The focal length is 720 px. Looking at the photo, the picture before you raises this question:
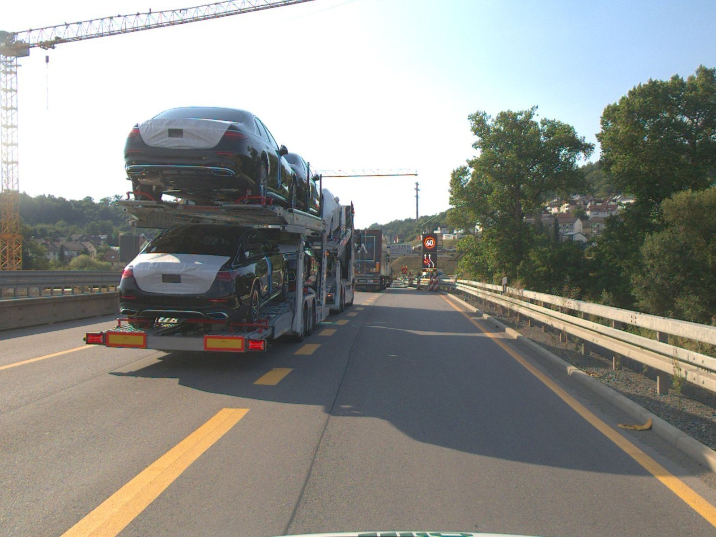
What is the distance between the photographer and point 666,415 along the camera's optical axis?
23.7 feet

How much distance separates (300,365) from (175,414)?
3727 millimetres

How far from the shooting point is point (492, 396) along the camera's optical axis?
8628 mm

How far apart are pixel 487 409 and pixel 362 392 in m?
1.66

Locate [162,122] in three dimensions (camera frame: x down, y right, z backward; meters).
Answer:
(-1.85, -2.59, -9.65)

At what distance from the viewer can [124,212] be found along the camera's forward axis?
11153 millimetres

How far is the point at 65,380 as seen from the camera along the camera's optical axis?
9.25 meters

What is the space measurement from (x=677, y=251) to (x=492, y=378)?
72.8 meters

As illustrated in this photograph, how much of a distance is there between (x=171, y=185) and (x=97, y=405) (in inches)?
148

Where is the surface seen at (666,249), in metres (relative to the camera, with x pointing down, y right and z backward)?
(-1.97, 32.69, -75.66)

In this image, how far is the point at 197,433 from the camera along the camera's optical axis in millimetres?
6480

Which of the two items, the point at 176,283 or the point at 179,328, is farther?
the point at 179,328

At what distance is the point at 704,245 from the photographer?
73375 millimetres

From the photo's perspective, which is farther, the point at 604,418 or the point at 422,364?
the point at 422,364

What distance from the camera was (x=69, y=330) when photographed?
52.8 feet

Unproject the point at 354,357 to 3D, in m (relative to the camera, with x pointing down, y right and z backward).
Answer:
(1.42, -0.06, -12.16)

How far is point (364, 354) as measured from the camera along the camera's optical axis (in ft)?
41.0

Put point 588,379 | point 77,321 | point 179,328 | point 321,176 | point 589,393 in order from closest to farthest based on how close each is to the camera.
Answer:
point 589,393 → point 588,379 → point 179,328 → point 321,176 → point 77,321

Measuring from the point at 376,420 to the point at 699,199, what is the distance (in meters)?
75.4

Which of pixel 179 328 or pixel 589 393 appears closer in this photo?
pixel 589 393

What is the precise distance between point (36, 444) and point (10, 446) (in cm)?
20

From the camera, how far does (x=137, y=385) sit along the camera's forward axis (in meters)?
9.07

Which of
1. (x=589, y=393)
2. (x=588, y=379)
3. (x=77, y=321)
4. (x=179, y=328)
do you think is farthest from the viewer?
(x=77, y=321)
